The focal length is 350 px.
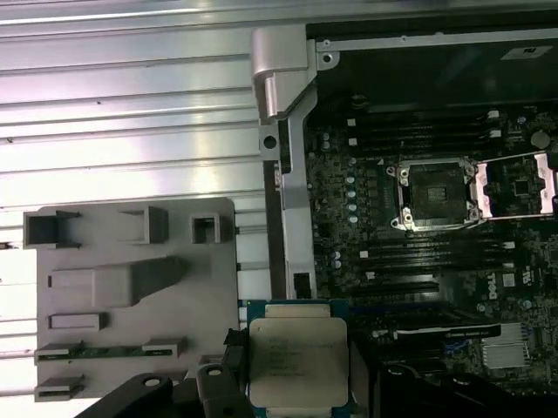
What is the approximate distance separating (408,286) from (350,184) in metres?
0.122

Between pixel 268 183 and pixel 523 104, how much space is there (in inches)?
11.43

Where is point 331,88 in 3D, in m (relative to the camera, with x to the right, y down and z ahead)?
(0.046, -0.110, 0.301)

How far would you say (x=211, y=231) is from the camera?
0.367m

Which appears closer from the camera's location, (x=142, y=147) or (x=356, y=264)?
(x=356, y=264)

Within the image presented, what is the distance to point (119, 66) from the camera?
0.392 meters

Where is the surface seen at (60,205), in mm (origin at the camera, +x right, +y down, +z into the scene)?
(-241, -8, 378)

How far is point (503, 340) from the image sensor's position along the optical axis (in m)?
0.348

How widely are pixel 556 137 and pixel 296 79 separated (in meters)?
0.325

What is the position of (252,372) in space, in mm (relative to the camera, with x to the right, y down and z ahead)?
(-11, 67, 145)

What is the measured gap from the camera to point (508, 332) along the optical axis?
13.71 inches

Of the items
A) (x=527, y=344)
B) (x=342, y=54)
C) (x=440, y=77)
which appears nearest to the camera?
(x=342, y=54)

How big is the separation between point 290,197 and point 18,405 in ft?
1.275

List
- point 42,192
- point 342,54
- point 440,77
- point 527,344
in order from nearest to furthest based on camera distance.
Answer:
point 342,54
point 440,77
point 527,344
point 42,192

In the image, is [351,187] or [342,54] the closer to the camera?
[342,54]

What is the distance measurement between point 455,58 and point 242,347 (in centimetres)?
25.0

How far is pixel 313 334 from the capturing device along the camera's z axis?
14.5cm

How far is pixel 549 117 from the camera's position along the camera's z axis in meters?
0.370

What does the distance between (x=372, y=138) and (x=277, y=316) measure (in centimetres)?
27.3

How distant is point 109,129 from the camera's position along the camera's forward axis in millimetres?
387

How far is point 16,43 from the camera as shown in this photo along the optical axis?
394mm

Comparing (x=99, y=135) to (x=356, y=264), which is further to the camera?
(x=99, y=135)

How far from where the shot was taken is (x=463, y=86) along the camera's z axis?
0.318 meters
